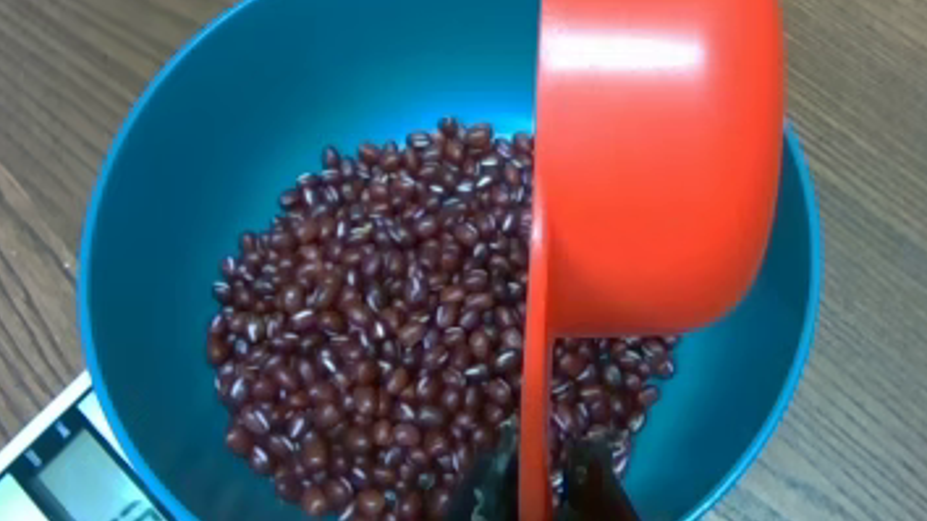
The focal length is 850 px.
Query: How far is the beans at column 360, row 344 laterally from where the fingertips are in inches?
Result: 2.1 to the left
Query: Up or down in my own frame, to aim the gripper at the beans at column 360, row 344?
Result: down
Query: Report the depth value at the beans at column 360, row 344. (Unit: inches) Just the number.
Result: 8.7
